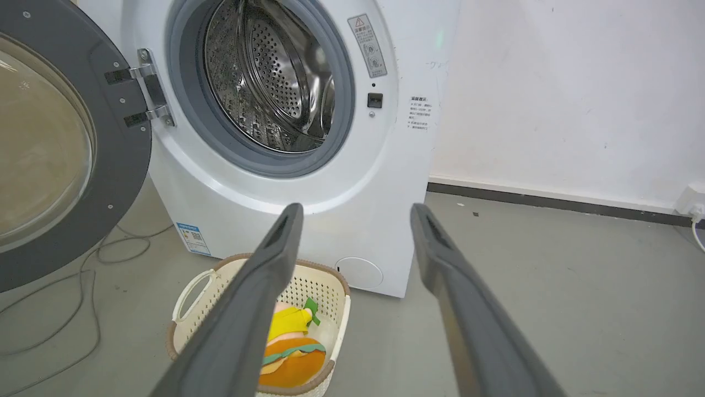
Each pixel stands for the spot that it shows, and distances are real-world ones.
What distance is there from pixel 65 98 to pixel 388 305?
0.714 meters

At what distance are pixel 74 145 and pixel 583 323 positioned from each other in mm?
1066

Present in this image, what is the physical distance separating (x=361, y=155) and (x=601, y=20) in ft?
2.408

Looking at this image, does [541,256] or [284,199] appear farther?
[541,256]

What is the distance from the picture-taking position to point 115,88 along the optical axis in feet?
1.422

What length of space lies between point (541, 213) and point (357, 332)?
0.778m

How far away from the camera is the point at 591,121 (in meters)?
0.774

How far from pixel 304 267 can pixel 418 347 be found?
0.985 ft

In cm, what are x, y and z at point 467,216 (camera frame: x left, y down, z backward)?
(-40.6, 6.9, -93.2)

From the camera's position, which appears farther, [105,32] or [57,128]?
[105,32]

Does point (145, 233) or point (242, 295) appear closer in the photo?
point (242, 295)

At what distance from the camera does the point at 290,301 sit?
0.639 metres

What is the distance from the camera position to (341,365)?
1.812 ft

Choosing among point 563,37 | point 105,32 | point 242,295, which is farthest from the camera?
point 563,37

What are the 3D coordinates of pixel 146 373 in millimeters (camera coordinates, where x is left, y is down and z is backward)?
(414, 361, -535)

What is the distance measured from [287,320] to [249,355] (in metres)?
0.543

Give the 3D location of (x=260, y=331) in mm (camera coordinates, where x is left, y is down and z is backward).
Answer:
(23, 35, -70)

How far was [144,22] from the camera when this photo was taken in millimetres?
435

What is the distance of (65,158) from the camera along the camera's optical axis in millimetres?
397

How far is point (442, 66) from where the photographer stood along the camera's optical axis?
34.8cm

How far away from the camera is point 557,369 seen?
1.724 ft

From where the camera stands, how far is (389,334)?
60.5 centimetres

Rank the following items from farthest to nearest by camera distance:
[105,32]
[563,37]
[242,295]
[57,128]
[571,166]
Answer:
[571,166] > [563,37] > [105,32] > [57,128] > [242,295]
